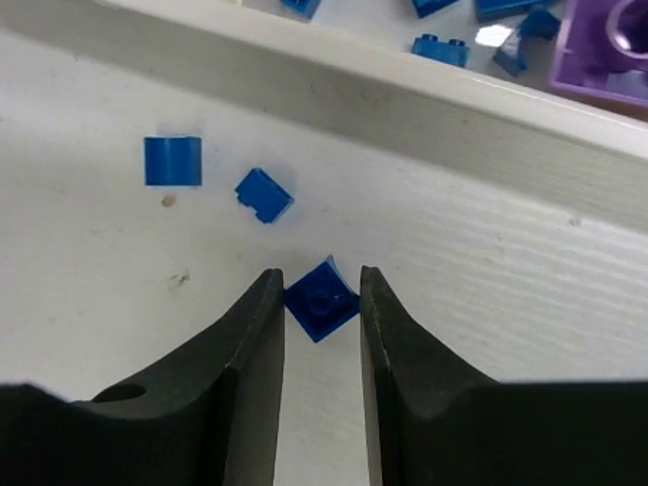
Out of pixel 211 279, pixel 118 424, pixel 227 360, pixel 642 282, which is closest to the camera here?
pixel 118 424

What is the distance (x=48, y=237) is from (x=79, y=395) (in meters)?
0.057

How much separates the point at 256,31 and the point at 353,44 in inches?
0.81

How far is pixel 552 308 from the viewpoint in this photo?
17.5cm

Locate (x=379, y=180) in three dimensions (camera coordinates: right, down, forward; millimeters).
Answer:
(18, -20, 179)

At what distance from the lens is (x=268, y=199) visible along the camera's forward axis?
0.589 feet

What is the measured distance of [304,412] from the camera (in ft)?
0.636

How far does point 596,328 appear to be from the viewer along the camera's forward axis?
17.3cm

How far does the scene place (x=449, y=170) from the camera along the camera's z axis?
0.175 meters

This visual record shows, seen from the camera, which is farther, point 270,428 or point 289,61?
point 289,61

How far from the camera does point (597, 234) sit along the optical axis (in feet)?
0.555

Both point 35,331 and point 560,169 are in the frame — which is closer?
point 560,169

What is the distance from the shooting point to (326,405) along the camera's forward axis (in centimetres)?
19.2

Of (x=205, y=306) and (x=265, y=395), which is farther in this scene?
(x=205, y=306)

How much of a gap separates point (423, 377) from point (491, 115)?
0.058m

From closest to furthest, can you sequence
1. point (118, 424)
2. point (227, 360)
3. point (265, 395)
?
1. point (118, 424)
2. point (227, 360)
3. point (265, 395)

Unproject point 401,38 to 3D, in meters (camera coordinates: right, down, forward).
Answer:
(0.023, -0.061, 0.168)

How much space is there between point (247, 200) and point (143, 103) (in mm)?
50

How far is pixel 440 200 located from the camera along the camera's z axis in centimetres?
17.7

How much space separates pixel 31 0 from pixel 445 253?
0.163 meters

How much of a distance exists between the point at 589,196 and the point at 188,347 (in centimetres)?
12.9

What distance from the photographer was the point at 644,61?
0.359 ft

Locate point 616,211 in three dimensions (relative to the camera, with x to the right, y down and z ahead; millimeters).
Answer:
(87, -10, 167)
